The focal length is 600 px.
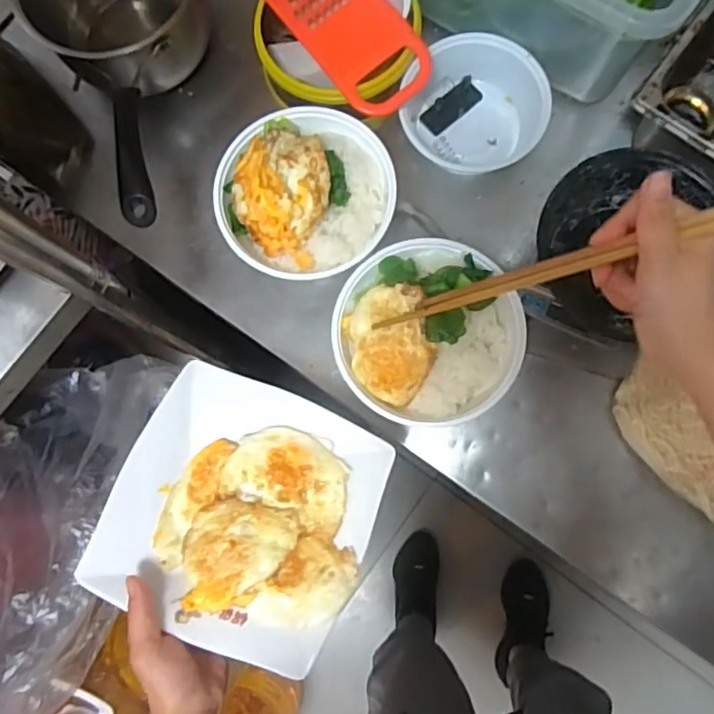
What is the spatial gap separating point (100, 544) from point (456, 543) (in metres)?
1.016

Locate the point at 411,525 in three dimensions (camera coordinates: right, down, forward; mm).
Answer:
(123, 383, 1362)

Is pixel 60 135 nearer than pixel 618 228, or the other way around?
pixel 618 228

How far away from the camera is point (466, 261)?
21.25 inches

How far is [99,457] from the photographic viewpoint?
1.715 ft

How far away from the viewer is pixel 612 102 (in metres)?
0.659

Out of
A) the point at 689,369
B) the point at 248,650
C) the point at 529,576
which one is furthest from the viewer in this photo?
the point at 529,576

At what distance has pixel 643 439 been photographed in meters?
0.547

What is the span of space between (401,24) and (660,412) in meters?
0.435

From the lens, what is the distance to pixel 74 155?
646 millimetres

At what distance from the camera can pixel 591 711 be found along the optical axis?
86.5 cm

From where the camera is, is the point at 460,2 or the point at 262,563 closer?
the point at 262,563

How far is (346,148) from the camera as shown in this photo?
575 millimetres

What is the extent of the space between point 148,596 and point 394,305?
29.3 cm

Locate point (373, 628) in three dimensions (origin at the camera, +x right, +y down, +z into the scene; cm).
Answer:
(3.8, 60.6, 134.1)

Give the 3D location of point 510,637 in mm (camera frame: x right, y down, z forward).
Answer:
(325, 593, 1268)

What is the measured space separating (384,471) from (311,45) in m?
0.411

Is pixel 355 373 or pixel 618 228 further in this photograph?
pixel 355 373

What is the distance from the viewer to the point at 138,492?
1.584ft

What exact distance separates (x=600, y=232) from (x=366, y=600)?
115.5 cm

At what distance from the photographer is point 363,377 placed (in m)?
0.533

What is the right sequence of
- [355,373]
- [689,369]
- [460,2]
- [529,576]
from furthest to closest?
[529,576] > [460,2] > [355,373] > [689,369]

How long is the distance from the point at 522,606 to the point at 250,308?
0.968m
